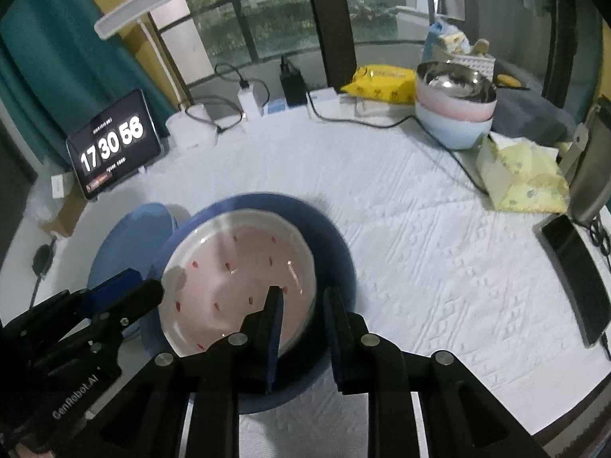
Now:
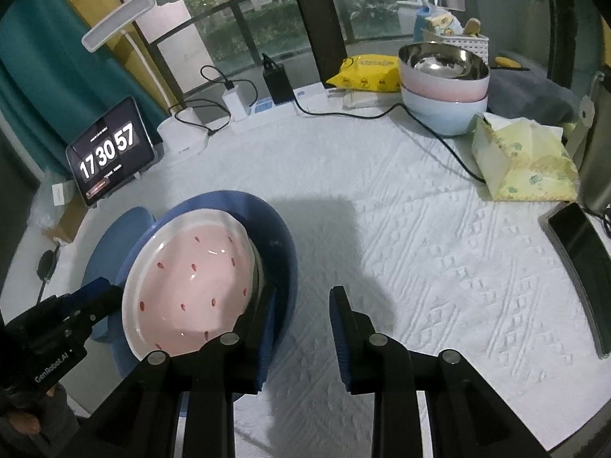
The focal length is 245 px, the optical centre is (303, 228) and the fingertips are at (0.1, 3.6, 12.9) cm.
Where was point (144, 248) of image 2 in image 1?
[178, 247]
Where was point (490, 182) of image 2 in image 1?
[494, 194]
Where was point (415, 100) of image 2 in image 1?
[428, 115]
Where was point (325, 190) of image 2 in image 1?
[345, 193]
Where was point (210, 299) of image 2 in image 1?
[247, 297]
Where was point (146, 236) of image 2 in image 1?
[179, 236]
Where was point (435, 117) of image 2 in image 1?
[445, 132]
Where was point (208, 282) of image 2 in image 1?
[244, 281]
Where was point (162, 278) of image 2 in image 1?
[197, 277]
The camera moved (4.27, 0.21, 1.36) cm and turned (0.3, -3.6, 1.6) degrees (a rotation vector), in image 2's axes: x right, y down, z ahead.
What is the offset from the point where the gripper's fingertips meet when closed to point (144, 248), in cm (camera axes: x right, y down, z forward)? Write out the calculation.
Same point in image 1: (178, 247)
Lens distortion: too large to triangulate
Depth ≈ 16.8 cm
Right of the camera ≈ -12.9 cm
Down from the camera ≈ 1.6 cm
From the fingertips = (right, down, depth) − fingertips = (-12.9, 1.6, 16.8) − (0.1, 3.6, 12.9) = (-13.0, -2.0, 3.9) cm
Would closing now pinch that exact spot? no
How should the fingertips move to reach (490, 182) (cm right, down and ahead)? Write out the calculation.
Same point in image 1: (494, 194)
Lens distortion: too large to triangulate
Depth ≈ 18.6 cm
Right of the camera ≈ 18.5 cm
Down from the camera ≈ -4.5 cm
From the fingertips = (right, down, depth) − fingertips = (18.5, -4.5, 18.6) − (0.1, 3.6, 12.9) = (18.4, -8.1, 5.7) cm
Would closing now pinch that exact spot? no
